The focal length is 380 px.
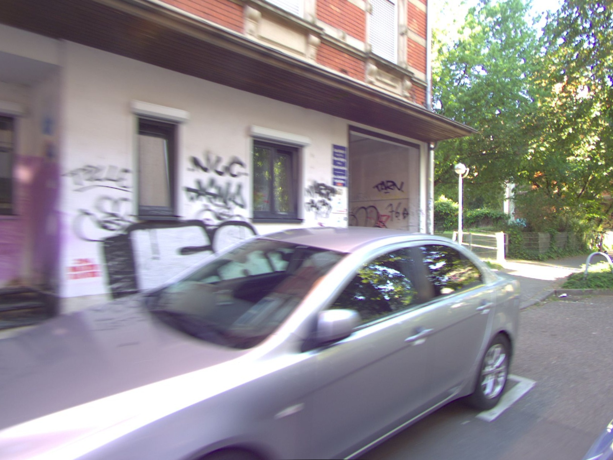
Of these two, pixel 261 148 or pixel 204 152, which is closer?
pixel 204 152

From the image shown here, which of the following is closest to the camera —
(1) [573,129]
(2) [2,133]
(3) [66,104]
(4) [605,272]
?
(3) [66,104]

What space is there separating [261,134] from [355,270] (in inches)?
115

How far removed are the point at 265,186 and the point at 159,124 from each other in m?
2.11

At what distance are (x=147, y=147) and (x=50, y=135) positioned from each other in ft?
3.85

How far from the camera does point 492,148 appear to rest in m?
19.8

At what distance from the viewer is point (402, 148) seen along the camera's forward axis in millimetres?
9628

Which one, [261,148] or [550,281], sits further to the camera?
[550,281]

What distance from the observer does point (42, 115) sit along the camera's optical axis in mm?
4968

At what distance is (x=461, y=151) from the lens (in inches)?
770

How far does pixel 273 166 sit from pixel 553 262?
1310 centimetres

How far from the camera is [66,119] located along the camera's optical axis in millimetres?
4509

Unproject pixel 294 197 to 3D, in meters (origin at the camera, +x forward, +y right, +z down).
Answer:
(6.89, -0.22, -0.56)

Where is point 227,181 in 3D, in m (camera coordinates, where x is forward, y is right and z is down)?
(5.82, -1.19, -0.71)

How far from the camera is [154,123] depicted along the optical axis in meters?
5.25

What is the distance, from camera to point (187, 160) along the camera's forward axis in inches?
215

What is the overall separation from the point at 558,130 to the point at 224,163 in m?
11.7

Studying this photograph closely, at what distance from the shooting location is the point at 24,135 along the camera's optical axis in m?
5.24

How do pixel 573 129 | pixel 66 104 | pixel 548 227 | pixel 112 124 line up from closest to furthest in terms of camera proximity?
pixel 66 104, pixel 112 124, pixel 573 129, pixel 548 227

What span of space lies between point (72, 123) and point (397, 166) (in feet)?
23.9

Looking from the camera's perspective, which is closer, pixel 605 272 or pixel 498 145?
pixel 605 272

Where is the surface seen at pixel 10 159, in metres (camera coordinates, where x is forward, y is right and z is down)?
(5.24, -3.92, -0.91)

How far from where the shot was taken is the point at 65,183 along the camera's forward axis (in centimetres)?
453
